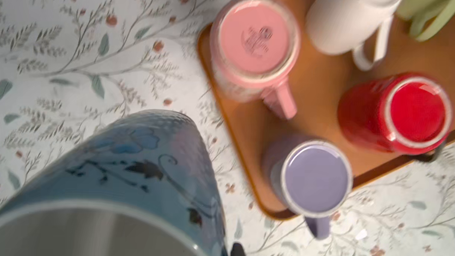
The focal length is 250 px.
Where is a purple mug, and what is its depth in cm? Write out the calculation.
Location: (307, 168)
Endpoints: (284, 204), (340, 151)
Size in the image = √((340 − 284)² + (204 − 151)²) = 77 px
Physical size ≈ 7.8 cm
Distance from the camera = focal length × physical size / size in the image = 250 × 7.8 / 77 = 25.3 cm
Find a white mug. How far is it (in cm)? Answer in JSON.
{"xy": [354, 7], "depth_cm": 26.2}
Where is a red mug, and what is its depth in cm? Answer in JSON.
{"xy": [394, 111], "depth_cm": 26.3}
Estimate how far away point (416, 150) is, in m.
0.264
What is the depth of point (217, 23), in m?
0.233
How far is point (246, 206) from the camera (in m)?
0.344
